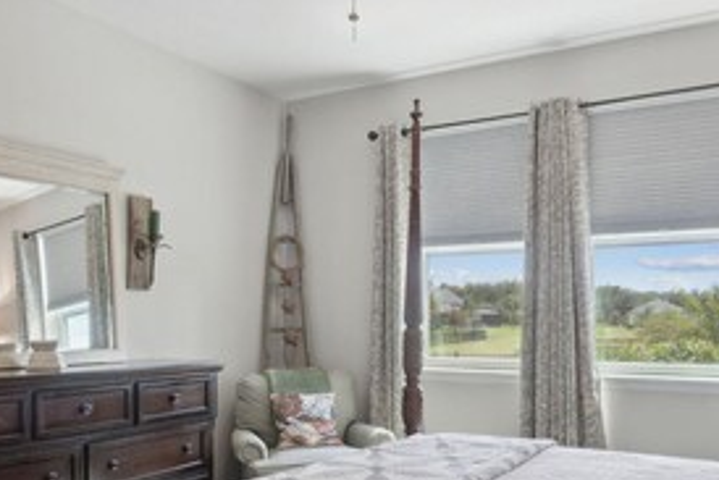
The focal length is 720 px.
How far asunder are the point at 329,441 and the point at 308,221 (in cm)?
152

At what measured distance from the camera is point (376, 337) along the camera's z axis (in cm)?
431

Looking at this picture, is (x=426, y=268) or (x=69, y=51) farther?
(x=426, y=268)

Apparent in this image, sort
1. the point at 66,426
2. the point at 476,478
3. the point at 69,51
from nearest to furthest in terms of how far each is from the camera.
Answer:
the point at 476,478 → the point at 66,426 → the point at 69,51

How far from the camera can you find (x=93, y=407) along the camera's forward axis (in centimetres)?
292

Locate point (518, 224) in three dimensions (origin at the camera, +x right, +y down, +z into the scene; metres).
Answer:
(0.91, -0.07, 4.10)

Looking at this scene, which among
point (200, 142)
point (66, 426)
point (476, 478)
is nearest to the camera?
point (476, 478)

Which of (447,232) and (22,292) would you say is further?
(447,232)

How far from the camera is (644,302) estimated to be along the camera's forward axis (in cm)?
376

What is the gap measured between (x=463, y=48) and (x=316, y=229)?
4.74 ft

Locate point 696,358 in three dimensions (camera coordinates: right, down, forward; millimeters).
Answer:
(1752, 622, 3590)

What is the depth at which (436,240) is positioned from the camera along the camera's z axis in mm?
4392

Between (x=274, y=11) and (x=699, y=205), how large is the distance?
2.31m

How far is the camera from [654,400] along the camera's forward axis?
357 centimetres

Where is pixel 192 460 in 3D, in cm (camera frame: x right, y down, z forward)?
(-80, 108, 338)

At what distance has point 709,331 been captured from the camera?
3587 millimetres

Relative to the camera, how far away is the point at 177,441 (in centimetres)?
329

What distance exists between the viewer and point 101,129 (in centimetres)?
374

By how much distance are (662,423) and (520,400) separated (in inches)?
28.8

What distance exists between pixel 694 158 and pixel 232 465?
10.0 feet

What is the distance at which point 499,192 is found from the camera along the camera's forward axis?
13.7 ft

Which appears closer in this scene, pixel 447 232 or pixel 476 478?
pixel 476 478

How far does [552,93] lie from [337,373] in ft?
6.69
